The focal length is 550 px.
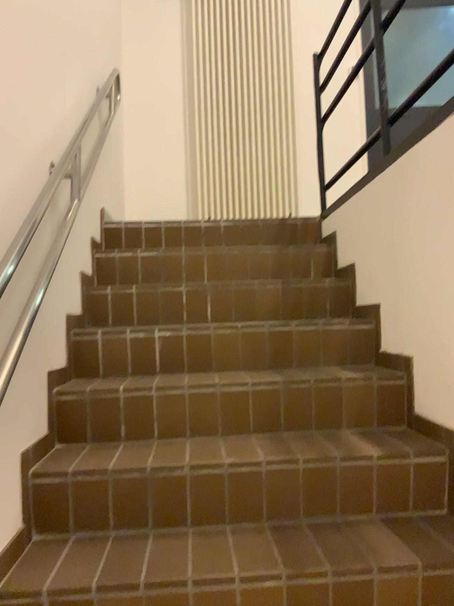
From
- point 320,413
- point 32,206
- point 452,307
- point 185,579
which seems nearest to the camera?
point 185,579

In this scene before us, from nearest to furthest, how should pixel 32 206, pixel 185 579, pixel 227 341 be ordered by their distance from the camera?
pixel 185 579 < pixel 32 206 < pixel 227 341

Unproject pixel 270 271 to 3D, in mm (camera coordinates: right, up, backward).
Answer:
(214, 154, -2666)

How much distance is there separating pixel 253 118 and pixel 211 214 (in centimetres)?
79

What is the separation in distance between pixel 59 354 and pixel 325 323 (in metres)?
1.02

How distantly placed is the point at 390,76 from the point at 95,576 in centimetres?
423

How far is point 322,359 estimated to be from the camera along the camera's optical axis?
83.1 inches

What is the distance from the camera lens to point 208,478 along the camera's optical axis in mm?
1531

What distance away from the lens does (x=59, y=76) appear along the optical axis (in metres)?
2.02

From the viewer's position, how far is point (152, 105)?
4.22 meters

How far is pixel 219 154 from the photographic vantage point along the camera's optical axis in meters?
4.13

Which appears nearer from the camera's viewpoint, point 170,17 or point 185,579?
point 185,579

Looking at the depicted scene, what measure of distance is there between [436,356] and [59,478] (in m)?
1.13

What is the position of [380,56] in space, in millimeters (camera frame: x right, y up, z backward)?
(712, 1147, -2538)

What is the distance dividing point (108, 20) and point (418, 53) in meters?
2.53

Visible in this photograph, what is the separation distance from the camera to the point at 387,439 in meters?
1.73

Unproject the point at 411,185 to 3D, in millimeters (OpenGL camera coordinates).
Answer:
(592, 377, -1764)

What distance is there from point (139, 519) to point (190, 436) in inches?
13.2

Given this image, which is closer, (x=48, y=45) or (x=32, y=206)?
(x=32, y=206)

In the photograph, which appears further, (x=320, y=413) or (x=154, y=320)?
(x=154, y=320)

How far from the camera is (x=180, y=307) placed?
7.72ft

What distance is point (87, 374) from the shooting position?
2.07 m

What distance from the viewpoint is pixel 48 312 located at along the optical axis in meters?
1.84
